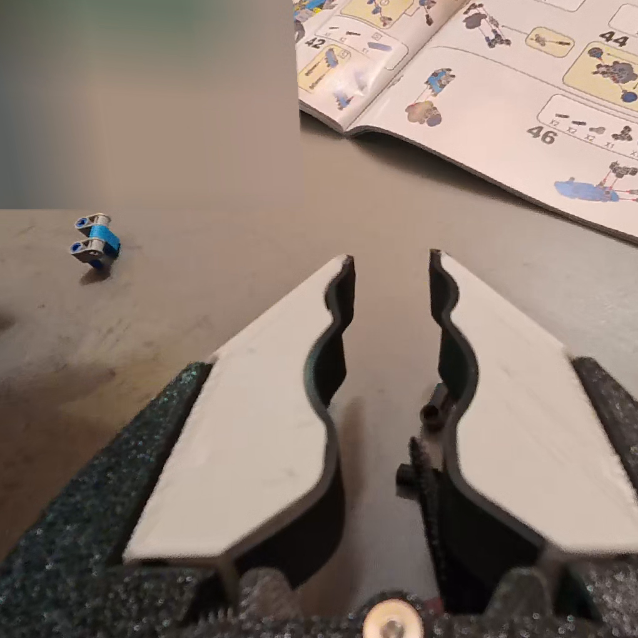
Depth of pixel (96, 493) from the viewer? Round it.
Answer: 8 centimetres
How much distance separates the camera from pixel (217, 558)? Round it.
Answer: 7 centimetres
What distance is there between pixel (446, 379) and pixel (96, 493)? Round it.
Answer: 7 centimetres
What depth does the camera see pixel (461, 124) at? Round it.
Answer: 22 centimetres
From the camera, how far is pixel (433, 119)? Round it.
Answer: 22 centimetres
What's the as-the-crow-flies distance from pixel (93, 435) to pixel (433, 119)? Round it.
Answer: 20 centimetres
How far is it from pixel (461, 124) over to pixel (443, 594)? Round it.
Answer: 18 centimetres
